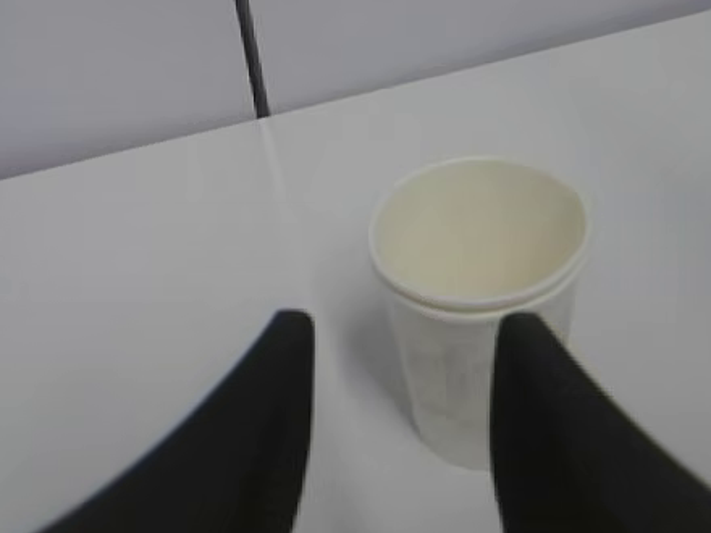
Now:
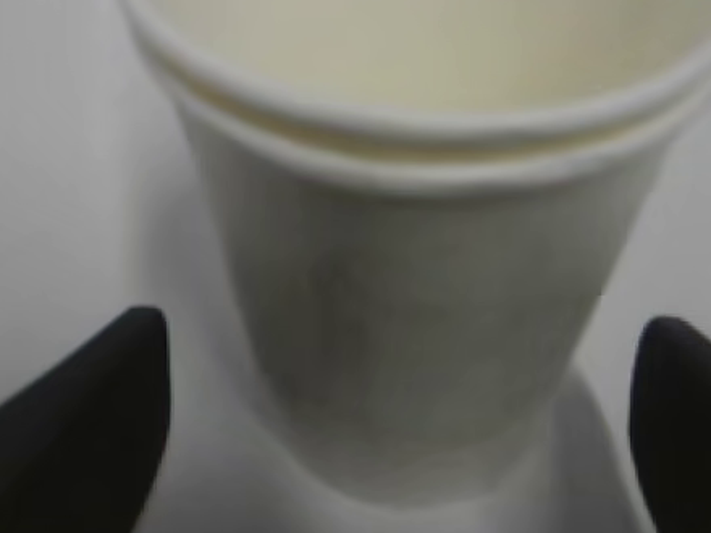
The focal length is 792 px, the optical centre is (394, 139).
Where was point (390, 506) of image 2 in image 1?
[483, 467]
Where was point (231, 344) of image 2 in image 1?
[399, 404]
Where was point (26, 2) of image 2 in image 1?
[247, 227]
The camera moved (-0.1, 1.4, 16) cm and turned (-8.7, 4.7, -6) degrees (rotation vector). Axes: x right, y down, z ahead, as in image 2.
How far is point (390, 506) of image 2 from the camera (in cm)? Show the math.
In image 1: (483, 467)
Lens distortion: small
Without the rotation = (483, 467) rotated by (8.7, -4.7, 6) degrees = (388, 336)
Parallax in y = 336 - 506 = -170 px
Pixels from centre = 336 - 139 = 197 px
Depth = (focal length * move down - pixels from centre * move ahead) / parallax = (792 * 1.4 - 197 * 16) / (-170) = (1108.8 - 3152) / (-170) = -2043.2 / (-170) = 12.0 cm
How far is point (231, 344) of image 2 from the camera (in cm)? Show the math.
In image 1: (399, 404)
Lens distortion: small
Without the rotation = (399, 404) rotated by (8.7, -4.7, 6) degrees = (314, 273)
Parallax in x = 314 - 231 = 83 px
Pixels from centre = 314 - 394 = -80 px
Depth = (focal length * move right - pixels from centre * move ahead) / parallax = (792 * (-0.1) - (-80) * 16) / 83 = (-79.2 - (-1280)) / 83 = 1200.8 / 83 = 14.5 cm
